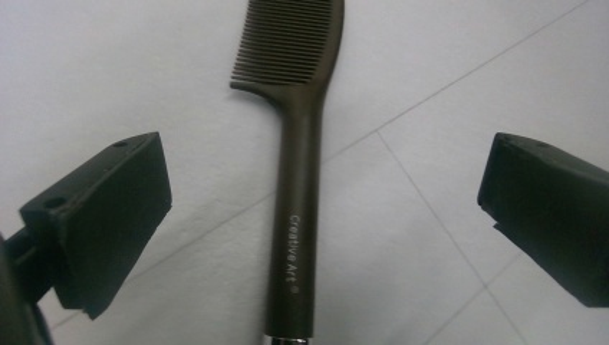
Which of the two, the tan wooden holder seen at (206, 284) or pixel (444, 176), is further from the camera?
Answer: not visible
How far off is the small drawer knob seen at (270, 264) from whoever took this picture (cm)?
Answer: small drawer knob not found
what depth is the comb seen at (299, 178) at
Report lengths in cm.
Answer: approx. 13 centimeters
